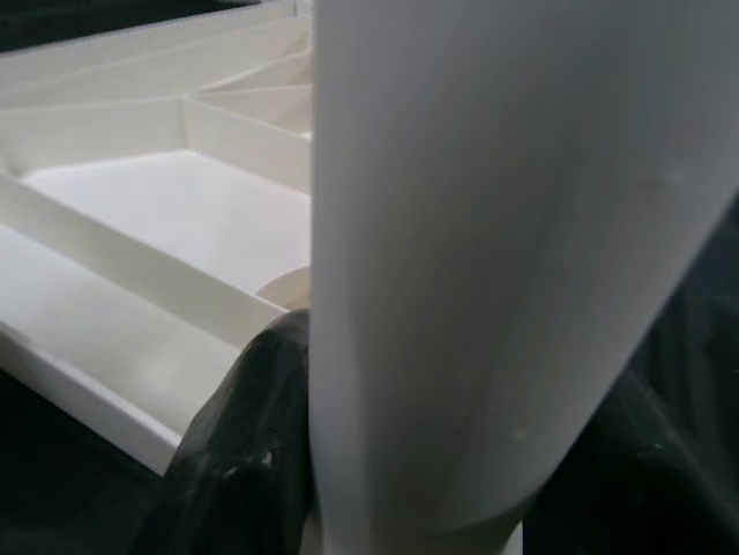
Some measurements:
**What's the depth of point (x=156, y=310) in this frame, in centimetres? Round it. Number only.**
20

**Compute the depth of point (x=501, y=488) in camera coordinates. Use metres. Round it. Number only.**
0.06

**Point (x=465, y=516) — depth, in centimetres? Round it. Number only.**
6

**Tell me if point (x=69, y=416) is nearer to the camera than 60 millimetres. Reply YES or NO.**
NO

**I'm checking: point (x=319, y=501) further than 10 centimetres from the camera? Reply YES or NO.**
NO

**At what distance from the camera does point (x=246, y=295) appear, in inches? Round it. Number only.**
7

